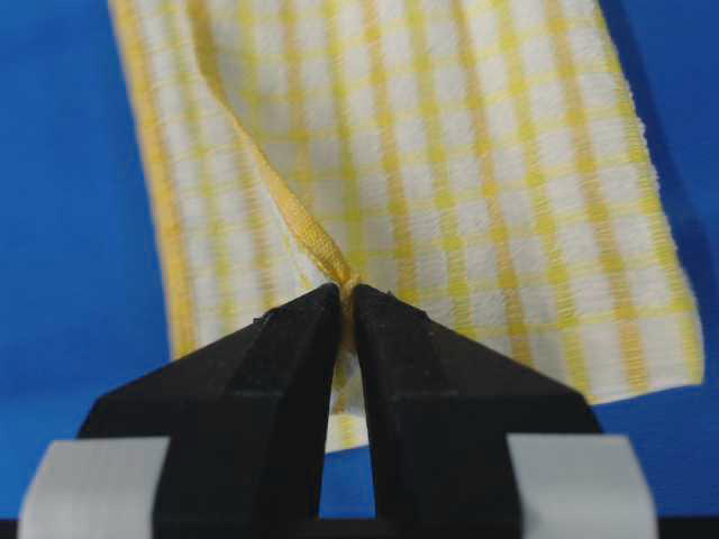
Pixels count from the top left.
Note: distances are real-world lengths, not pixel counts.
As the crow flies, the spot at pixel <672, 386> to the spot at pixel <43, 198> is 8 in.
The spot at pixel <672, 386> sits 7 in from the camera.
Between the spot at pixel <240, 395> and the spot at pixel <153, 64>, the one that comes first in depth is the spot at pixel <240, 395>.
The depth of the spot at pixel <362, 89> is 9 in.
The image puts the spot at pixel <43, 198> at a depth of 10 in.
Going straight from the spot at pixel <183, 179> to the spot at pixel <37, 358> covers 3 in.
